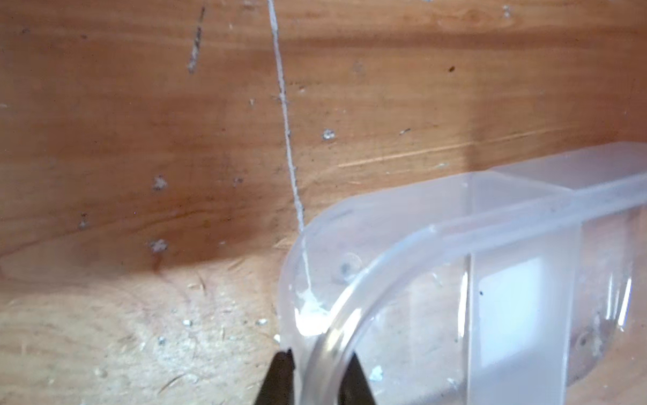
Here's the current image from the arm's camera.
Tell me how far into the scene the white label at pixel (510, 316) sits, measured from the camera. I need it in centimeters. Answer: 17.8 centimetres.
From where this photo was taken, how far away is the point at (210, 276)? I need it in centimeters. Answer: 11.8 centimetres.
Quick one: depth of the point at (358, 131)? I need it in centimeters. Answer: 12.4 centimetres.
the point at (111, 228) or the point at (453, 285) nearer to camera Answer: The point at (111, 228).
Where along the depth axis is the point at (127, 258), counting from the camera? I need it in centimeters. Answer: 10.7 centimetres.
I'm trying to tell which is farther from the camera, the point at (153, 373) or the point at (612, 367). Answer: The point at (612, 367).
